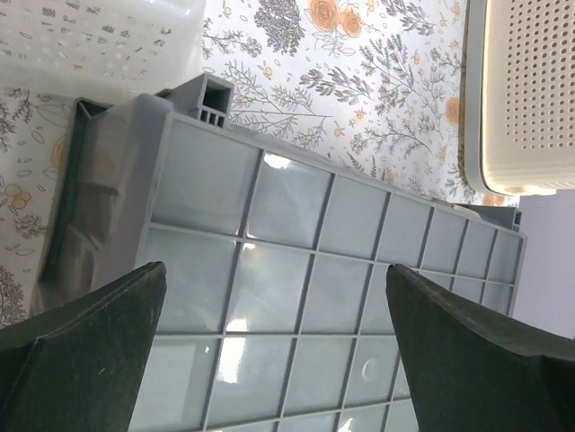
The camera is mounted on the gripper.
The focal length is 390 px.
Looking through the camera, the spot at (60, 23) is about 27.5 centimetres away.
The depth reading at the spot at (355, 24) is 44.2 centimetres.
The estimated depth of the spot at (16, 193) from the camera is 27.2 centimetres.
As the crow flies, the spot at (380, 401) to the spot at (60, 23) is 35.9 centimetres.
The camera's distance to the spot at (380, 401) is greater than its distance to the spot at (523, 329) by 19.5 centimetres.
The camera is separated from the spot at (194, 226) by 18.1 centimetres.
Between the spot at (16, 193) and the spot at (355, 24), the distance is 37.9 centimetres.
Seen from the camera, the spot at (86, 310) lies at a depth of 9.3 centimetres.
